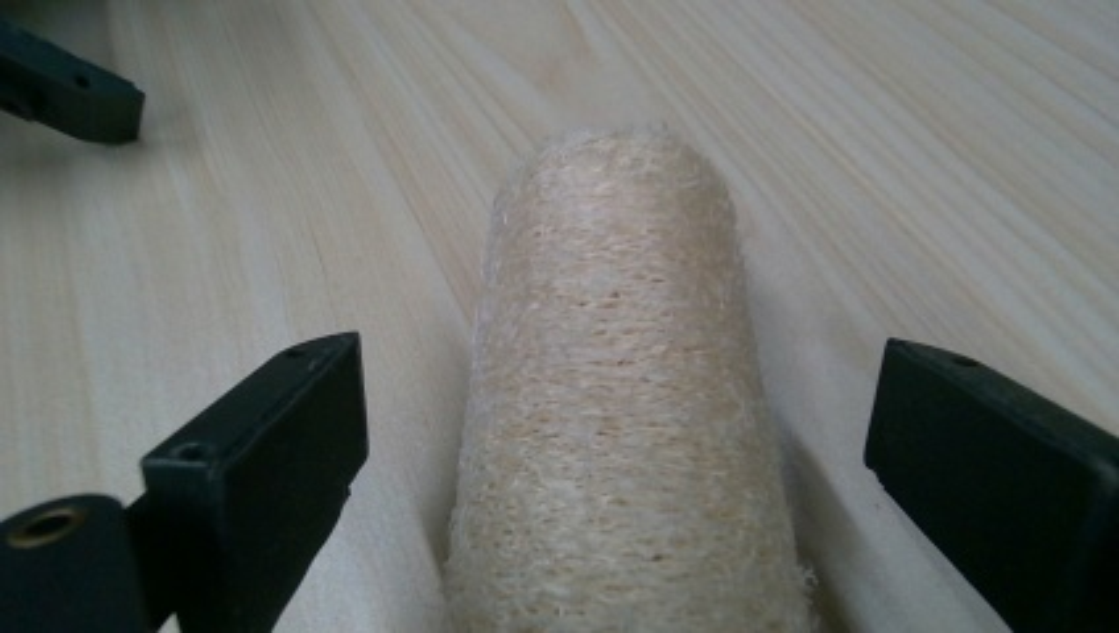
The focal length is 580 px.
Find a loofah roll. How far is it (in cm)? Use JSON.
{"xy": [624, 534], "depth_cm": 6.3}
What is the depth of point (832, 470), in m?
0.112
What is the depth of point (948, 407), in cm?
7.3
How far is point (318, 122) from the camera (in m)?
0.164
